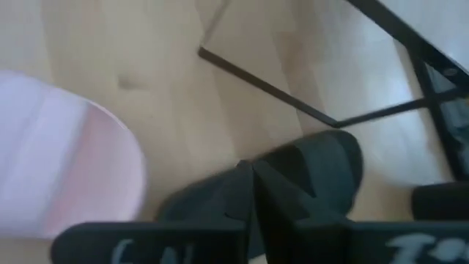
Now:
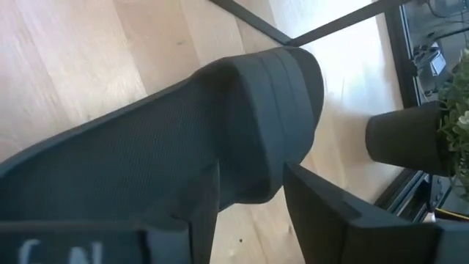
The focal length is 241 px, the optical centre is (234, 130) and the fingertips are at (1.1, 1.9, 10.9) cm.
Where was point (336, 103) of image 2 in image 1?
[379, 174]
